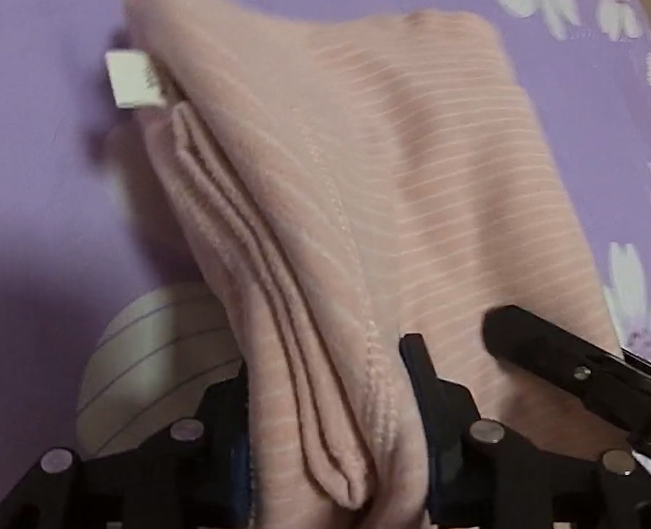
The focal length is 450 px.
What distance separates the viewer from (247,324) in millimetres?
93

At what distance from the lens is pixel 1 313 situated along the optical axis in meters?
0.101

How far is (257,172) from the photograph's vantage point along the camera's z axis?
0.301ft

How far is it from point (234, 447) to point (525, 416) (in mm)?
104

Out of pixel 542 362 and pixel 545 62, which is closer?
pixel 542 362

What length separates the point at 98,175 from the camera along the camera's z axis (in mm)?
127

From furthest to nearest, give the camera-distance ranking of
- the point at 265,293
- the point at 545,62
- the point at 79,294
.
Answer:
the point at 545,62, the point at 79,294, the point at 265,293

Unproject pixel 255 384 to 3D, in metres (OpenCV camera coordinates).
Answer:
(-0.014, 0.025, 0.088)

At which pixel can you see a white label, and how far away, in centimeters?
[132, 77], 10.3 centimeters

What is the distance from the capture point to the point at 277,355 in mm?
89

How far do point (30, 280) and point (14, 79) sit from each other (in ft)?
0.238

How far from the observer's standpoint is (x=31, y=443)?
0.095m

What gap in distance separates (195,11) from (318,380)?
99 millimetres

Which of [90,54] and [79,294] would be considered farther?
[90,54]

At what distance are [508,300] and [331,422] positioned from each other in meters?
0.090

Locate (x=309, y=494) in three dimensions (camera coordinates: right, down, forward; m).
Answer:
(-0.004, 0.047, 0.082)

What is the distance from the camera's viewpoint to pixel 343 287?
0.294ft

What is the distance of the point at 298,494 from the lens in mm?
81
